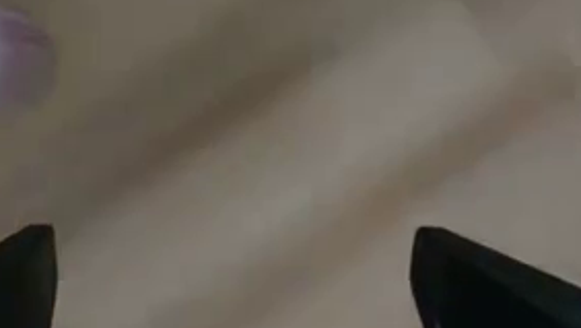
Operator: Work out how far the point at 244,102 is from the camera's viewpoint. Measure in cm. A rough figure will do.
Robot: Its depth is about 27 centimetres.
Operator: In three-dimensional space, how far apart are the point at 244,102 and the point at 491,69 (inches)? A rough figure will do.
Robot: 4 inches
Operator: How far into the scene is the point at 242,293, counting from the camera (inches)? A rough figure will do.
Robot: 11 inches or so.
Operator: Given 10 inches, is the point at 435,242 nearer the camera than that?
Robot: Yep.
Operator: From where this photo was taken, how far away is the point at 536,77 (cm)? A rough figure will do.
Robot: Maybe 28 centimetres.
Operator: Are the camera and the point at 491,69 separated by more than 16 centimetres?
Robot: Yep.
